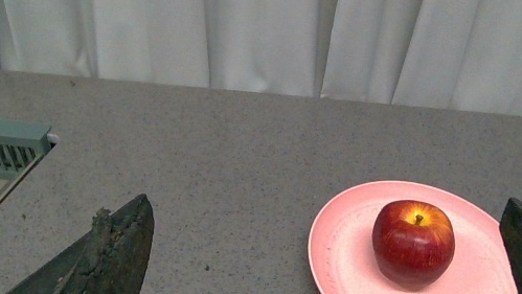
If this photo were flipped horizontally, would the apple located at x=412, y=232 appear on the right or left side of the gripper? left
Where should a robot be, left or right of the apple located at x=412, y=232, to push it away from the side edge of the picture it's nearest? right
